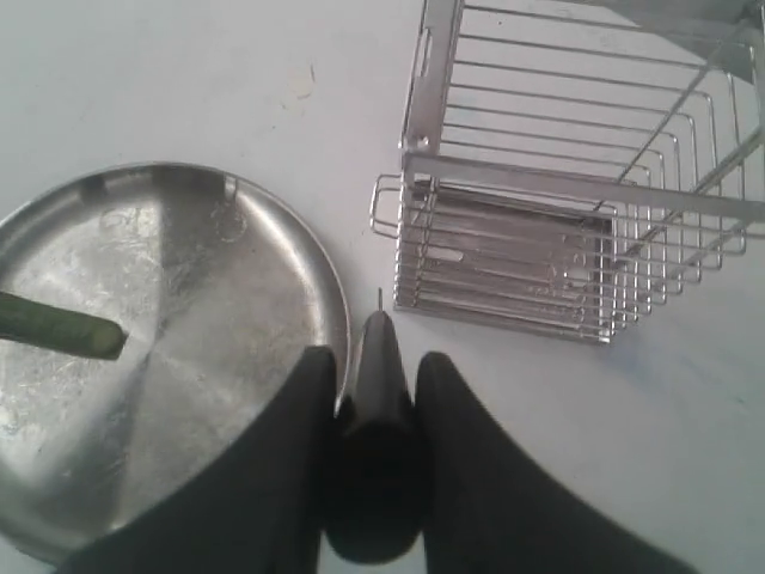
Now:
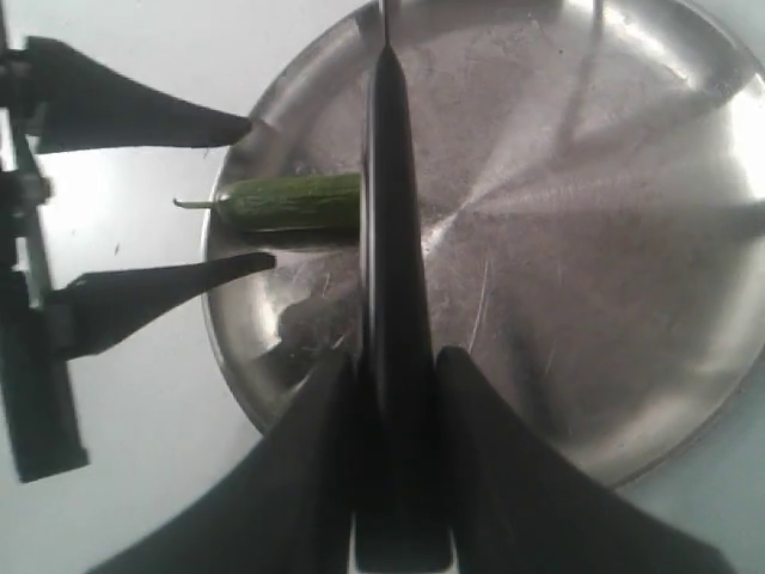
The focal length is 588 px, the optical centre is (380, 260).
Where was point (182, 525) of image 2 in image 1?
on the gripper
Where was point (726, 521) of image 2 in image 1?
out of view
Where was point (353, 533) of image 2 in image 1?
on the gripper
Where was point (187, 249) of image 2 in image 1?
out of view
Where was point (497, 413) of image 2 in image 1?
on the gripper
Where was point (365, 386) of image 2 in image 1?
on the gripper
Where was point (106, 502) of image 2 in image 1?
out of view
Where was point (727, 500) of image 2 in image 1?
out of view
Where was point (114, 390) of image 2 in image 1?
out of view
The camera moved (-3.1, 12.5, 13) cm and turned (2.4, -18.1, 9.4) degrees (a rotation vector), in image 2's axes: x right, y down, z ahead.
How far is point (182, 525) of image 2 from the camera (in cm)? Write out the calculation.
In image 1: it moves with the camera, so can't triangulate
Depth by eye ~ 6.4 cm
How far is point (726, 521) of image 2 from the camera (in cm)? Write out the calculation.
In image 1: out of view, so can't triangulate
Depth by eye ~ 20.0 cm
